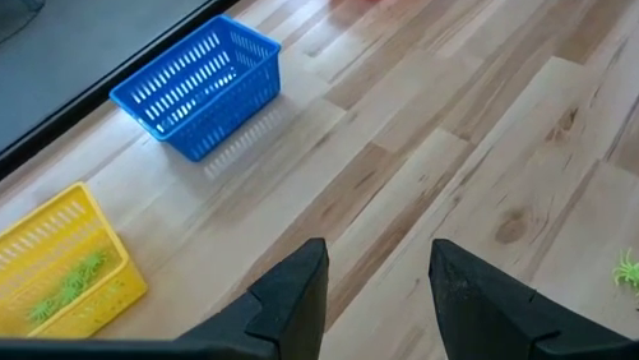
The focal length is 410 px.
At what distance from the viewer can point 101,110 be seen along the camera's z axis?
20.57 inches

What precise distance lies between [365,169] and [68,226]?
10.72 inches

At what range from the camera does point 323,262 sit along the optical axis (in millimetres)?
90

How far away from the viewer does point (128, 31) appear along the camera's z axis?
7.706ft

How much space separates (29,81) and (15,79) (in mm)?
105

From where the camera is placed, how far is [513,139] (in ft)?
1.198

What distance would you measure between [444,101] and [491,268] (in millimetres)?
354

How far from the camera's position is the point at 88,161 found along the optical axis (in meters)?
0.474

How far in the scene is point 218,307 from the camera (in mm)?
338

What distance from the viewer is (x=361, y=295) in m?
0.316

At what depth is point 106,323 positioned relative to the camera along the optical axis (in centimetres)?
34.8

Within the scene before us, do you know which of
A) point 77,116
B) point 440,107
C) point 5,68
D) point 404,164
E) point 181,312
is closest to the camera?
point 181,312

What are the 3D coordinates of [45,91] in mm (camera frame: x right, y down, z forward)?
(-1389, -449, 2183)

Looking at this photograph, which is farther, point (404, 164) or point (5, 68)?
point (5, 68)

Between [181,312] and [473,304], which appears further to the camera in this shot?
[181,312]

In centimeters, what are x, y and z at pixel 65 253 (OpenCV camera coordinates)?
(-23.0, 6.7, 38.8)

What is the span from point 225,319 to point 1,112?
8.633ft

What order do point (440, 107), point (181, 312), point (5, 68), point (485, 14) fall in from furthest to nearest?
point (5, 68) > point (485, 14) > point (440, 107) > point (181, 312)

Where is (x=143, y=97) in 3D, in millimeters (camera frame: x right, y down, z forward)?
(-190, -89, 462)

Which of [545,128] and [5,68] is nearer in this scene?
[545,128]

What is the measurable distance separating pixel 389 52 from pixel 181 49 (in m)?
0.232

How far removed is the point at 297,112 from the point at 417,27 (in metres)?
0.181

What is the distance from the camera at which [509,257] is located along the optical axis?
12.05 inches
